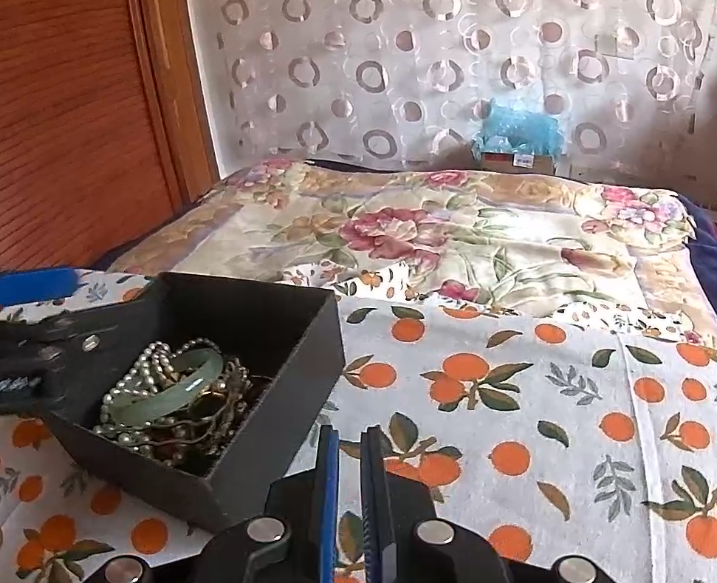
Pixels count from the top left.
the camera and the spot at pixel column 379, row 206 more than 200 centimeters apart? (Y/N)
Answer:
N.
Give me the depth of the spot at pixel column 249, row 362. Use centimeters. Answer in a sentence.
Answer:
The depth of the spot at pixel column 249, row 362 is 27 centimeters.
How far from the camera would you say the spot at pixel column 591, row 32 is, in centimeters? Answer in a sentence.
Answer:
The range from the camera to the spot at pixel column 591, row 32 is 145 centimeters.
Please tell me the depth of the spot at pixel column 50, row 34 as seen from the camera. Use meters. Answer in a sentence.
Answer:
Along the camera's viewing axis, the spot at pixel column 50, row 34 is 0.77 meters out.
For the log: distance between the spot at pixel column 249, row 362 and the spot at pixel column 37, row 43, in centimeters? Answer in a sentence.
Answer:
The straight-line distance between the spot at pixel column 249, row 362 and the spot at pixel column 37, row 43 is 103 centimeters.
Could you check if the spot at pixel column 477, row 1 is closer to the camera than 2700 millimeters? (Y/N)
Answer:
Y.
